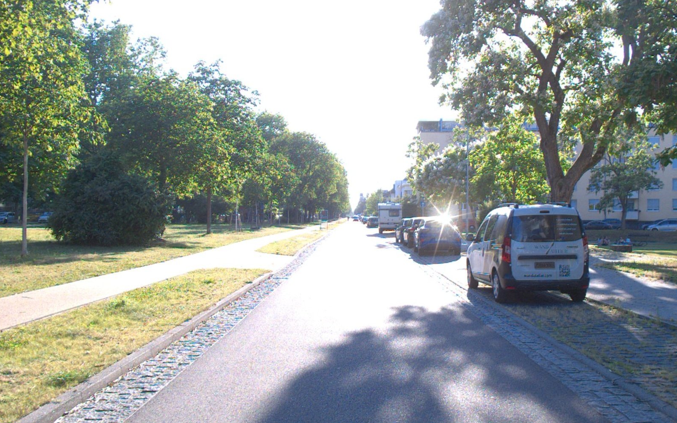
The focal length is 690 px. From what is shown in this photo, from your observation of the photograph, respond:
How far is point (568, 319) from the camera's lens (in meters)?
10.4

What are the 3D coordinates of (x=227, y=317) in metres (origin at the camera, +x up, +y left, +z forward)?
(-1.59, 1.75, 10.90)

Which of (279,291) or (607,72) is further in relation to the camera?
(607,72)

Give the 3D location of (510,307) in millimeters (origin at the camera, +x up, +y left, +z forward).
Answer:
(-1605, -3024, 11942)

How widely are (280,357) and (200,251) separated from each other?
809 inches

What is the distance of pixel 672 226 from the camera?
7472 cm

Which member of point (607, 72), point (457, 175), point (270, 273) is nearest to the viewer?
point (270, 273)

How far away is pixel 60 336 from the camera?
8.37m

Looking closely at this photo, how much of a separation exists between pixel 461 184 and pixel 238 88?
52.2 ft

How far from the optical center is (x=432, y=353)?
7.77m

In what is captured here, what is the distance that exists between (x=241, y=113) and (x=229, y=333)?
30.7 metres

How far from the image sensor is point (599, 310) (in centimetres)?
1106

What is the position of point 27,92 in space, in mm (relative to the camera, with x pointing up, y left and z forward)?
(2929, 7987, 18004)

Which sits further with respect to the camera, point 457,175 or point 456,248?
point 457,175

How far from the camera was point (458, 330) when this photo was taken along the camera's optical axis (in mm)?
9400

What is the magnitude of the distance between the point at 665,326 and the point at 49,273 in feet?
41.3

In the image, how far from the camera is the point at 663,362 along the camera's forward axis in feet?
23.9

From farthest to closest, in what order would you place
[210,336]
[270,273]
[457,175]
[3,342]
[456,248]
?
[457,175] → [456,248] → [270,273] → [210,336] → [3,342]

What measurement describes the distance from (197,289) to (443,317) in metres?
5.60

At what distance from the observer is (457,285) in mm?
16631

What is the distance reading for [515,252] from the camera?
40.7 feet

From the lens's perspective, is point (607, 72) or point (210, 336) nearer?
point (210, 336)

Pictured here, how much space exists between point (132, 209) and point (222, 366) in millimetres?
19754
